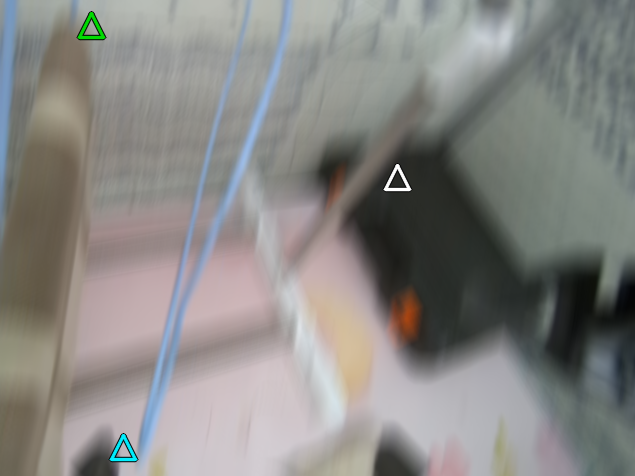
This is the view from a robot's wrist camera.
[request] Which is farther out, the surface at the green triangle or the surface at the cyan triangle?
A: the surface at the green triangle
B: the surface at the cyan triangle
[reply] B
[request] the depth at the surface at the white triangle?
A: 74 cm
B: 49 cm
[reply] A
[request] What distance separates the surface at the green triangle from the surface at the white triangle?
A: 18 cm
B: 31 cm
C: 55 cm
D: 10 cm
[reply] C
